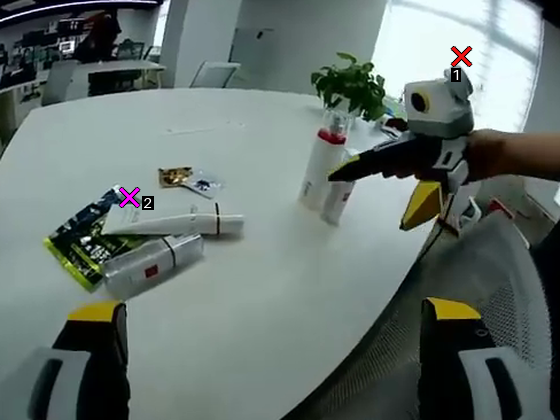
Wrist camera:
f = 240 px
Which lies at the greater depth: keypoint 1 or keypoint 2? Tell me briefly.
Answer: Keypoint 1.
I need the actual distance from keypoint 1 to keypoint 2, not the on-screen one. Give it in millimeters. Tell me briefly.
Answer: Just about 2753 mm.
